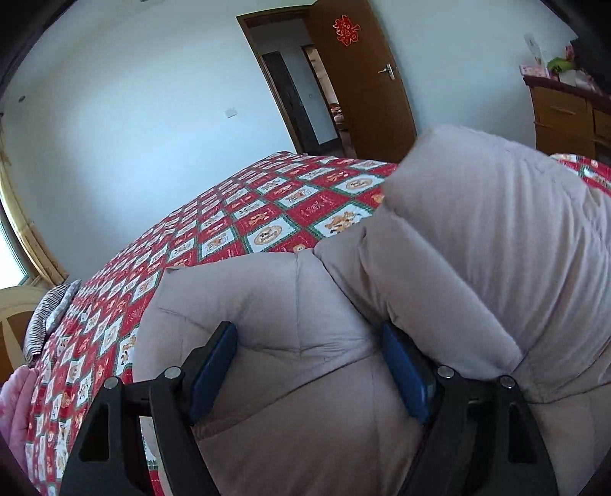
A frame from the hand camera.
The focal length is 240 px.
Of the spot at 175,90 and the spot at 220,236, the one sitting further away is the spot at 175,90.
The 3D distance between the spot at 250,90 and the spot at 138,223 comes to 1525 mm.
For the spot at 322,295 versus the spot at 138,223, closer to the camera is the spot at 322,295.
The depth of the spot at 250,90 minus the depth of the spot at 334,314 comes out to 1505 mm.
